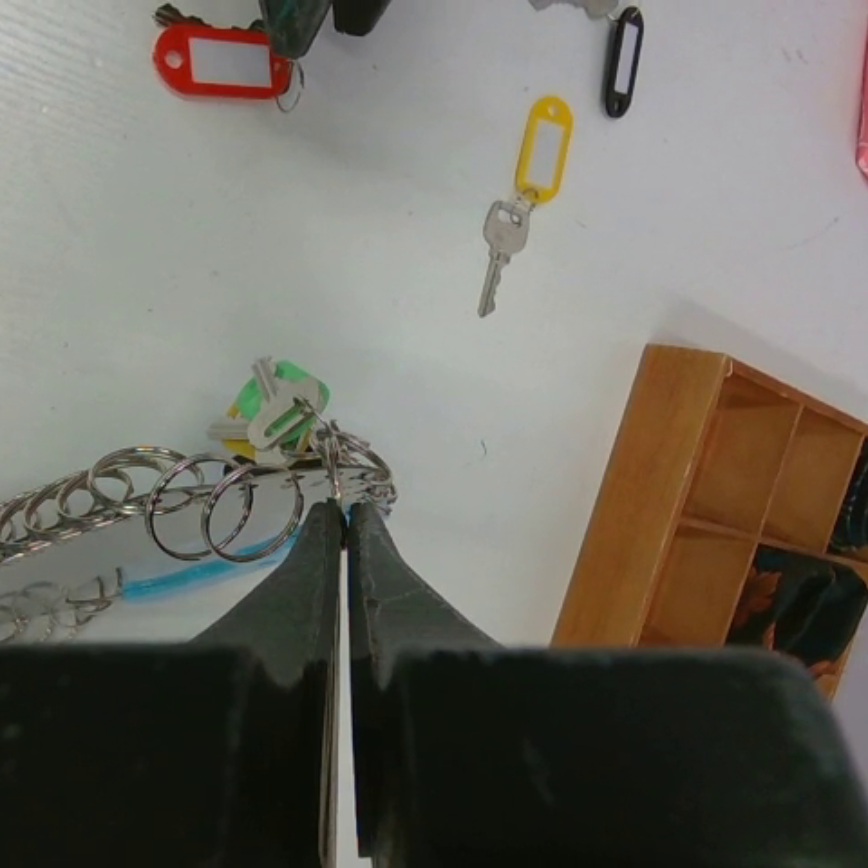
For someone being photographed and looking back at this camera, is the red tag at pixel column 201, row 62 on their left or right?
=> right
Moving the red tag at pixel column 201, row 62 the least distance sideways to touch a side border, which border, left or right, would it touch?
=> left
